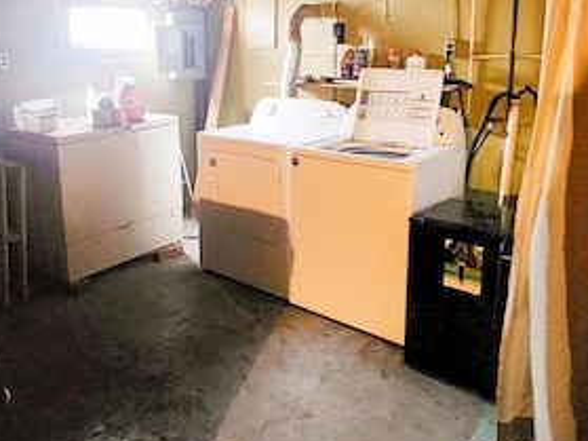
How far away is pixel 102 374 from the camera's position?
2692mm

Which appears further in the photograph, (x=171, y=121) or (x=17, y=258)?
(x=171, y=121)

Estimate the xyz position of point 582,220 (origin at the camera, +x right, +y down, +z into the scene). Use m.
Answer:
(0.91, -0.03, 1.97)

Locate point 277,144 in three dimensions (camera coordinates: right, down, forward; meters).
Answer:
(-0.13, -0.48, 3.24)

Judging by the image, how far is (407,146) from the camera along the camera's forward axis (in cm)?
327

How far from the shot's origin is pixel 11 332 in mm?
2967

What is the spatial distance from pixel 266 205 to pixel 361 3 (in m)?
1.59

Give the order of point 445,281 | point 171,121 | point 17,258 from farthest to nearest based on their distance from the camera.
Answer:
point 171,121
point 17,258
point 445,281

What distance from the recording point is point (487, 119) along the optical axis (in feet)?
10.6

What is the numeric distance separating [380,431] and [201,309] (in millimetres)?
1304

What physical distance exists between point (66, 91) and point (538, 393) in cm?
339

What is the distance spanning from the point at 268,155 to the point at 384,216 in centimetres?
79

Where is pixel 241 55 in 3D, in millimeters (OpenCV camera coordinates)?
(-479, -1445, 4505)

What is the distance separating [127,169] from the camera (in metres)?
3.62

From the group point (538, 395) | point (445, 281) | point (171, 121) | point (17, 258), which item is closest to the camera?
point (538, 395)

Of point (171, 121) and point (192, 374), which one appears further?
point (171, 121)

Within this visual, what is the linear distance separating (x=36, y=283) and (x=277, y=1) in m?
2.79

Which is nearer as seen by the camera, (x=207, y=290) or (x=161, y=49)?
(x=207, y=290)

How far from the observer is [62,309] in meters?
3.25

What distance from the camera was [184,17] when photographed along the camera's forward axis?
4.38 meters

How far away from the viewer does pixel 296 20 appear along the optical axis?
3880mm

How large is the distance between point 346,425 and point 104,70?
3.04 m

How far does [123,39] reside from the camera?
4.15m
